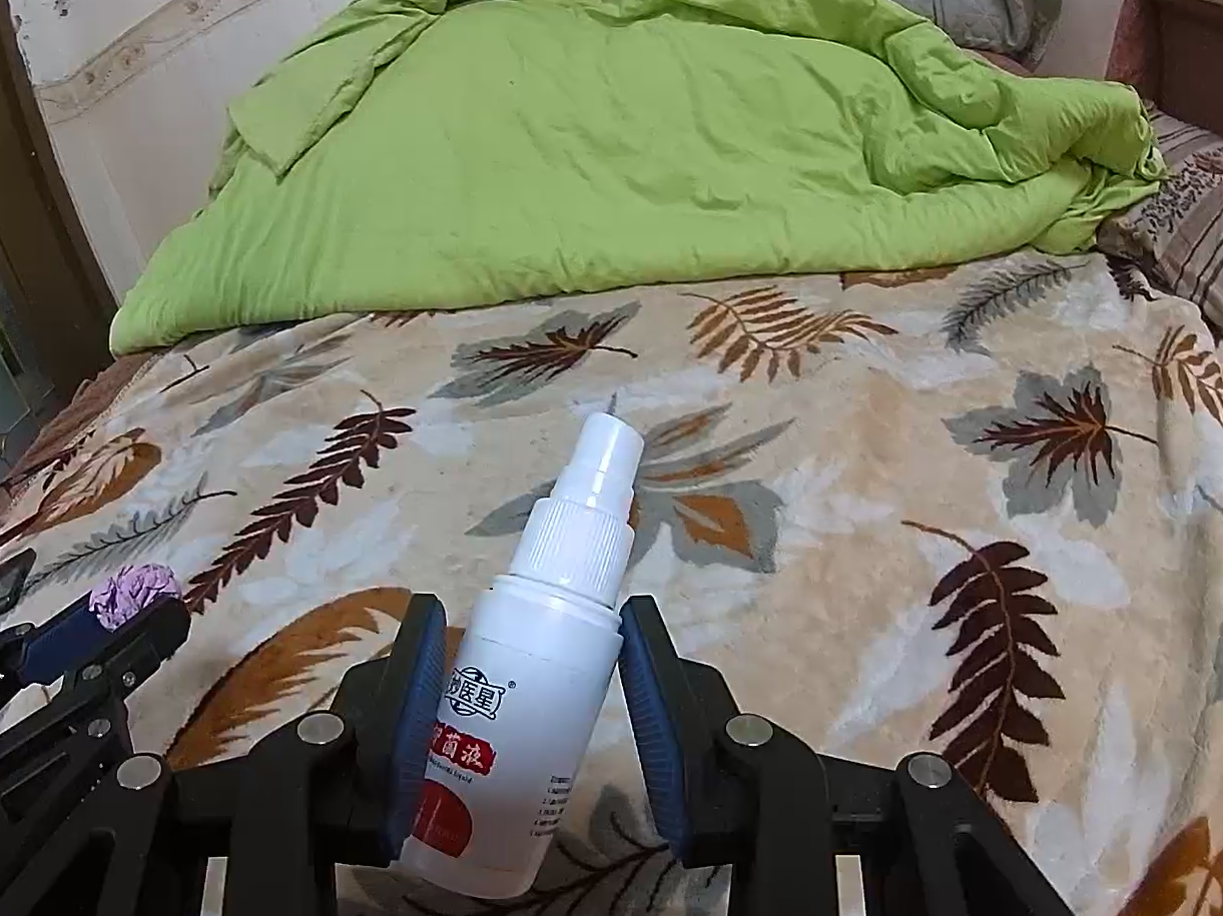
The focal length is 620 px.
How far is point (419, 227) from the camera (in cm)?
56.5
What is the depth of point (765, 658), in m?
0.207
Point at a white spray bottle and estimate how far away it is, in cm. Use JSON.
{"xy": [528, 681], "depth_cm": 9.9}
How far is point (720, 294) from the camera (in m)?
0.469
